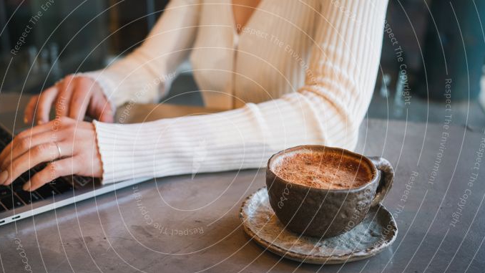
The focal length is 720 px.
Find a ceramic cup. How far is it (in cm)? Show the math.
Location: (326, 201)
Edges: (270, 204), (390, 185)
Size in pixels = √((390 − 270)² + (204 − 185)²) = 121 px
Physical size ≈ 11.8 cm
Depth = focal length × physical size ÷ size in pixels = 720 × 11.8 ÷ 121 = 70.2 cm
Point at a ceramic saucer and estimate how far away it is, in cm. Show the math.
Location: (313, 246)
Edges: (243, 226), (390, 243)
Size in pixels = √((390 − 243)² + (243 − 226)²) = 148 px
Physical size ≈ 14.8 cm
Depth = focal length × physical size ÷ size in pixels = 720 × 14.8 ÷ 148 = 72.0 cm
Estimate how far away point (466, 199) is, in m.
0.81
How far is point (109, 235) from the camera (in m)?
0.76
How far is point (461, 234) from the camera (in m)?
0.75
